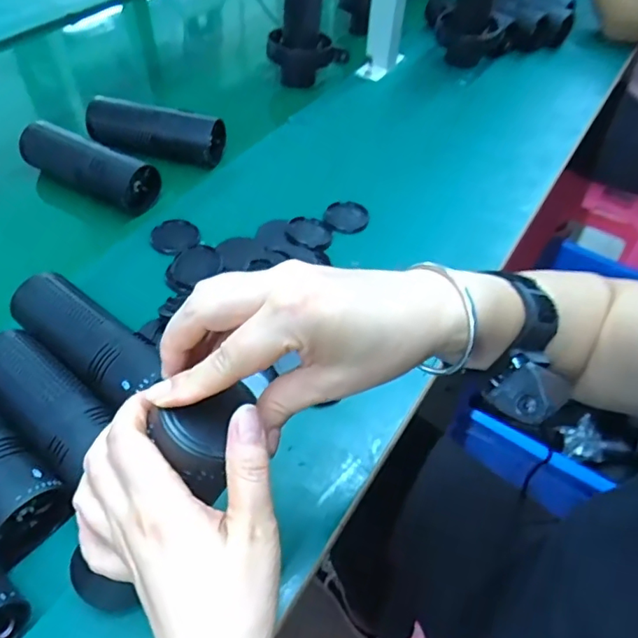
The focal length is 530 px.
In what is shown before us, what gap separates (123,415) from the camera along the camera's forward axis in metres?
0.254

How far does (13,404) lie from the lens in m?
0.378

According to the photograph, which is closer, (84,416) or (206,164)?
(84,416)

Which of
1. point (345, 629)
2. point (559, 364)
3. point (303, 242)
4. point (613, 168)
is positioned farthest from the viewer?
point (613, 168)

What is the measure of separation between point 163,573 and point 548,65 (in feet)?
3.648

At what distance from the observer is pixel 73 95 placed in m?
2.022

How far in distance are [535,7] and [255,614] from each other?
1095 mm

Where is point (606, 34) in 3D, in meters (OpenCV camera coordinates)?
(0.585, -0.580, 1.076)

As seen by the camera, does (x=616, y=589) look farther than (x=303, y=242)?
No

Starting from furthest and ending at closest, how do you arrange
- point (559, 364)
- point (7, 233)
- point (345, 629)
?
1. point (7, 233)
2. point (345, 629)
3. point (559, 364)

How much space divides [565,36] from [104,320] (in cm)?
102.8

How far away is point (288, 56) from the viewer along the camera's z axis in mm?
779

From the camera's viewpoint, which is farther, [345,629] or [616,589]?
[345,629]

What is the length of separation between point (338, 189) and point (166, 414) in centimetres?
59.0

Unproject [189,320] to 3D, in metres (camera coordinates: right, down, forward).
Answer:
(-0.059, 0.000, 0.239)

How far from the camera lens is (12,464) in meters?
0.346

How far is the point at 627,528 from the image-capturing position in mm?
245

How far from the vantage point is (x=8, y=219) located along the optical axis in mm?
2154

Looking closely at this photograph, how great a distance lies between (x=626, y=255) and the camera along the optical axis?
1.328 m

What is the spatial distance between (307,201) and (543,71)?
56.8cm

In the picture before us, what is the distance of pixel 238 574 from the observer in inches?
8.79

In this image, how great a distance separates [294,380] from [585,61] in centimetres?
109.3

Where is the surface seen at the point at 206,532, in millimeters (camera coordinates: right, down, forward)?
(-48, 92, 227)
